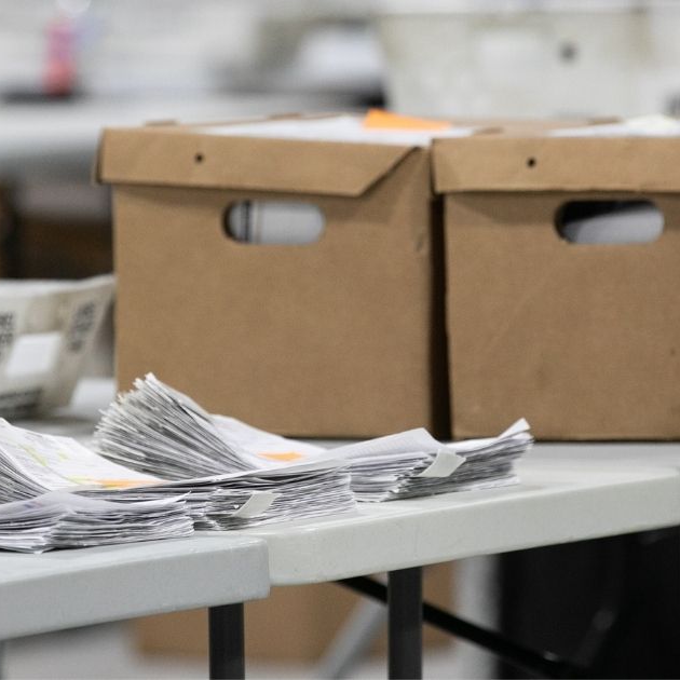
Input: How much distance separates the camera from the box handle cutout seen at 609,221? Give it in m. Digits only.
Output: 2.50
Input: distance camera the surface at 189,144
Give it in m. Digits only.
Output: 2.53
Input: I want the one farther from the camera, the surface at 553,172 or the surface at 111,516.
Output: surface at 553,172
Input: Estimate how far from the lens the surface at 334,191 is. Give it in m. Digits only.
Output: 2.48
